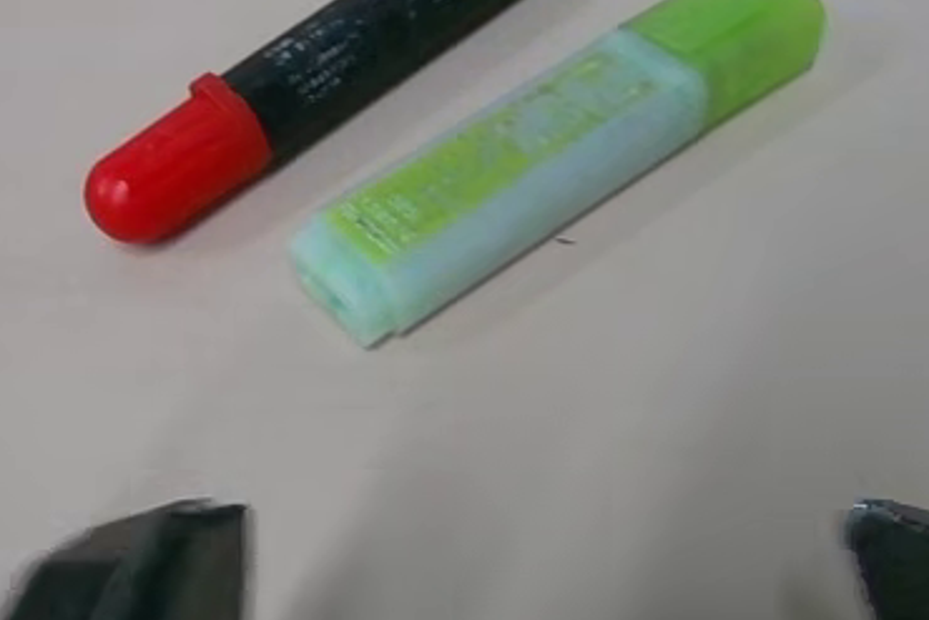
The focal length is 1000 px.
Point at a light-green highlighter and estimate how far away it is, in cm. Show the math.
Pixel: (433, 227)
Edge pixels: (526, 86), (598, 201)
Size in pixels = sqrt((598 - 526)**2 + (201 - 86)**2) = 136 px
Physical size ~ 2.3 cm
Distance = focal length * physical size / size in pixels = 1000 * 2.3 / 136 = 16.9 cm
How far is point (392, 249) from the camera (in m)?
0.154
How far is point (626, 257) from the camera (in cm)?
16.5
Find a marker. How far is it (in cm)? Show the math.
Pixel: (242, 121)
Edge pixels: (308, 18), (365, 104)
Size in pixels = sqrt((365 - 308)**2 + (104 - 18)**2) = 103 px
Physical size ~ 1.8 cm
Distance = focal length * physical size / size in pixels = 1000 * 1.8 / 103 = 17.5 cm
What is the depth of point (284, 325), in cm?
16.5
